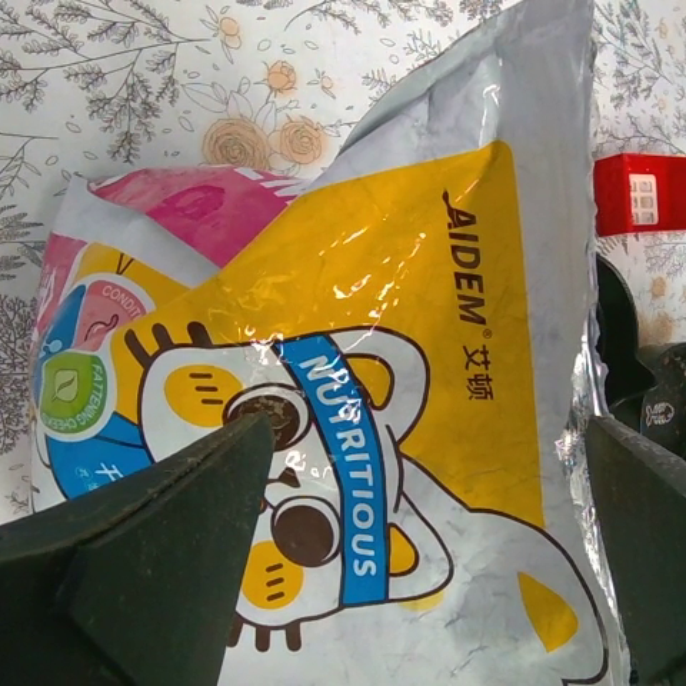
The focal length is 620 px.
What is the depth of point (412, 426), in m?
0.175
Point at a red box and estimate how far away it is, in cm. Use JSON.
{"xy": [643, 182], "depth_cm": 55.2}
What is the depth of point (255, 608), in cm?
20.5
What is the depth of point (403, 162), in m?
0.157
